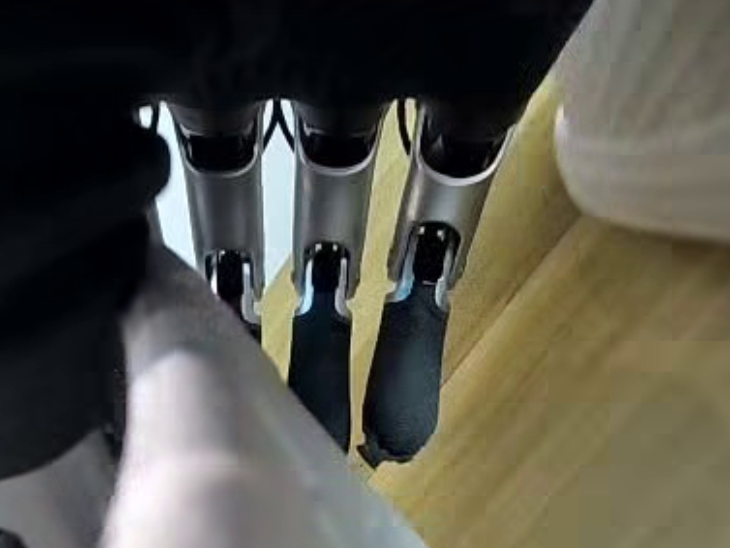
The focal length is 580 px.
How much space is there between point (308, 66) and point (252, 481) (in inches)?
1.76

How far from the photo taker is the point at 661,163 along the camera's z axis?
5.73 inches

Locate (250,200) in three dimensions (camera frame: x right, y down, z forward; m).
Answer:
(-0.024, -0.015, 0.121)

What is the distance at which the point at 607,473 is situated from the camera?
0.398ft

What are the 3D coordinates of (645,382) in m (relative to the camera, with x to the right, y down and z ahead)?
(0.057, 0.023, 0.129)

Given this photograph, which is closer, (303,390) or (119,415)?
(119,415)

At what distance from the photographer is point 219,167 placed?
0.112 m

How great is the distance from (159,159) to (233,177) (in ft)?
0.179

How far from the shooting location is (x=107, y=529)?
72mm

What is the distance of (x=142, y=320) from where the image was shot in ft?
0.213

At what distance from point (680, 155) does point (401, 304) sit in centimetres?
6.8

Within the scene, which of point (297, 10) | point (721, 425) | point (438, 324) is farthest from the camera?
point (438, 324)

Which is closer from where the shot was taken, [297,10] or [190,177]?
[297,10]

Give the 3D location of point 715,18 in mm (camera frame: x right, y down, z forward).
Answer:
(63, -46, 122)

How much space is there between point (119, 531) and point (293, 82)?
0.053 metres

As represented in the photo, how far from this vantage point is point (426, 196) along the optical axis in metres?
0.118

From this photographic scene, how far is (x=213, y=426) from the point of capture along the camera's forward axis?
2.32 inches

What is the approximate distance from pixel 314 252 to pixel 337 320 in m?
0.016

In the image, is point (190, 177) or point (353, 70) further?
point (190, 177)

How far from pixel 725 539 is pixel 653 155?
0.085m

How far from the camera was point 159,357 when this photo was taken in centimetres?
6.2

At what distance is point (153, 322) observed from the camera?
0.065 metres

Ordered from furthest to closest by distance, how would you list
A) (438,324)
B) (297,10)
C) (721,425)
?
(438,324) → (721,425) → (297,10)
